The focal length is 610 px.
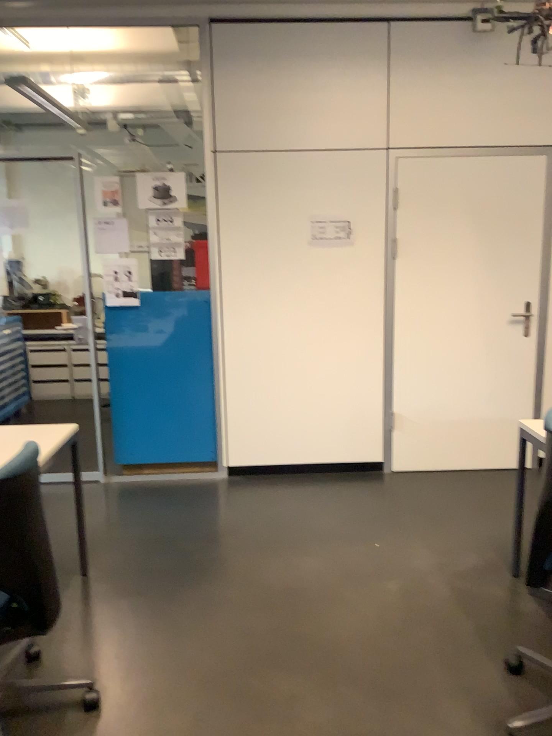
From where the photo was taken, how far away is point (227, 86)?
3660mm

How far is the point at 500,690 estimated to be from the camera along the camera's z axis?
2076mm

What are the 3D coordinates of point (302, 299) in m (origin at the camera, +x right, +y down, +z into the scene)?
(0.16, -0.43, 3.92)

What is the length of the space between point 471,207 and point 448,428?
1.45 m

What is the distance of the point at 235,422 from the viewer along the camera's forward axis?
405 centimetres

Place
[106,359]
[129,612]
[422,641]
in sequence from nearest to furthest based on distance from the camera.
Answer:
[422,641], [129,612], [106,359]

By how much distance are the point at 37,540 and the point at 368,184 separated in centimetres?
288

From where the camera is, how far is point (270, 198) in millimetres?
3793

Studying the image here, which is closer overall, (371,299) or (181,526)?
(181,526)

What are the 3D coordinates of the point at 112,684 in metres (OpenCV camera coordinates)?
(-0.58, 1.11, 2.14)

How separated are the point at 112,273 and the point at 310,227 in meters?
1.28

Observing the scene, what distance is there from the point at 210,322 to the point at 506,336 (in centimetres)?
195

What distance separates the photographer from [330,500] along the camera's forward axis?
3672 millimetres

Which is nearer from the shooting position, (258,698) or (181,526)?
(258,698)

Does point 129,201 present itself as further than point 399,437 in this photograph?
No

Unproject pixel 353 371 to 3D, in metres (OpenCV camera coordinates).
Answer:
(0.50, 0.03, 4.02)

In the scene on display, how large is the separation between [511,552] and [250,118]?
280 centimetres

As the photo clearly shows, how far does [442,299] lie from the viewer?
3.96m

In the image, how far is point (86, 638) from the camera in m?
2.38

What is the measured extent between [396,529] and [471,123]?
2.47 m

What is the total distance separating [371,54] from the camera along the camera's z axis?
3.65m

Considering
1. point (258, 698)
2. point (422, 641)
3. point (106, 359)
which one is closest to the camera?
point (258, 698)

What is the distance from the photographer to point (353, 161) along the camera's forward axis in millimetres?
3768
